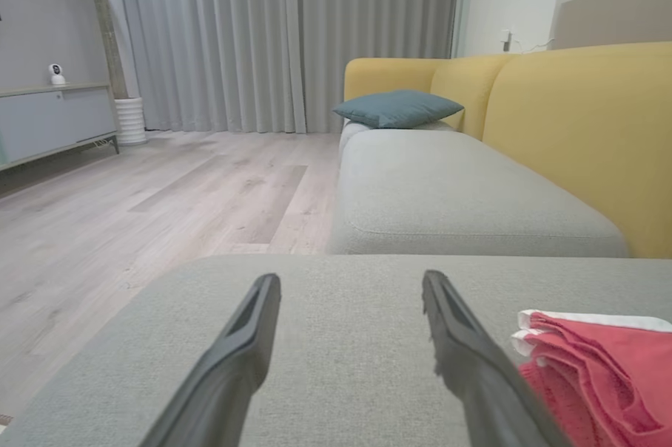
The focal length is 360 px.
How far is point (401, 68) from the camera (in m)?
2.65
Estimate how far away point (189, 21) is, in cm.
329.9
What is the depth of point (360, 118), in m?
1.75
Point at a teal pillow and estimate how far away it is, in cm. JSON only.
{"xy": [397, 108], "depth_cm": 166.3}
